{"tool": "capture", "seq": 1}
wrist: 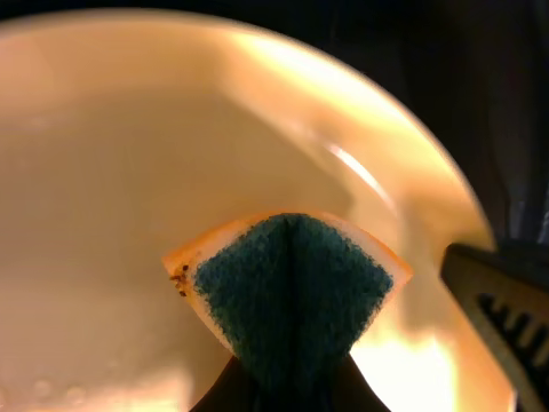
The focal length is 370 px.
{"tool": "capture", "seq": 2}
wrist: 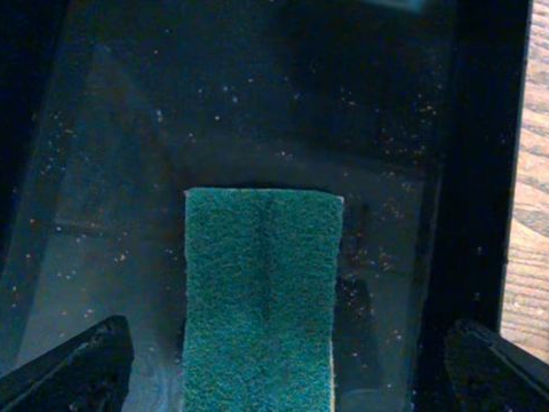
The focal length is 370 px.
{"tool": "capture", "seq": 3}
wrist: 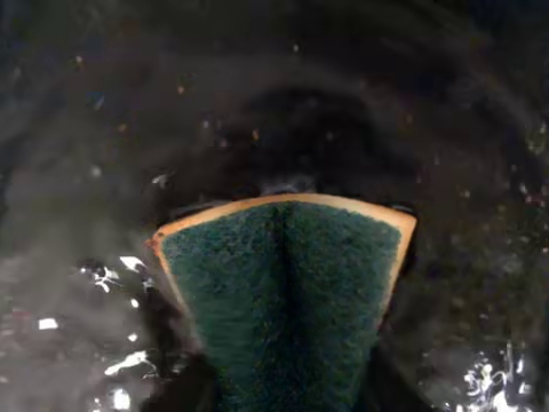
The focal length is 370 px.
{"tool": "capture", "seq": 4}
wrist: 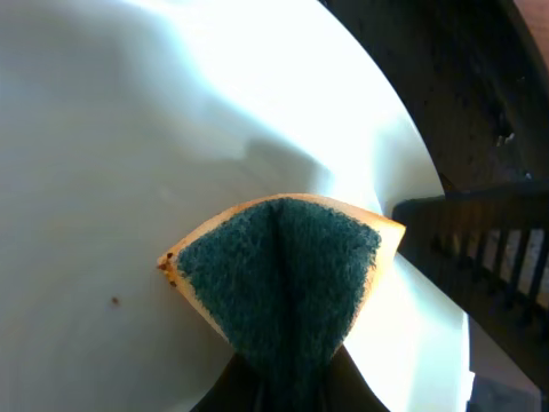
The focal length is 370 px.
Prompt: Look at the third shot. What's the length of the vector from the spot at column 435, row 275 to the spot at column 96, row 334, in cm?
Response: 9 centimetres

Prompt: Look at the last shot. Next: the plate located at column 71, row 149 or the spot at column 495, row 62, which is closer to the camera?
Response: the plate located at column 71, row 149

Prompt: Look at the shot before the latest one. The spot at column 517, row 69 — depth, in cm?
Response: 9 centimetres

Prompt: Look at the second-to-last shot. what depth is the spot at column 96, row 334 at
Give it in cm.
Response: 10 centimetres

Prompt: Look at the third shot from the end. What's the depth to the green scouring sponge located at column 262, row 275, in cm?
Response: 14 centimetres

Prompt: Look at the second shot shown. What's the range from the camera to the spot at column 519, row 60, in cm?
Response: 12 centimetres

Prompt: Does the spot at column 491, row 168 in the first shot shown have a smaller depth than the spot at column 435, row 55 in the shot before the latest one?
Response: no

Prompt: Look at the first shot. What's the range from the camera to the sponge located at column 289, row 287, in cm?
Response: 7 centimetres

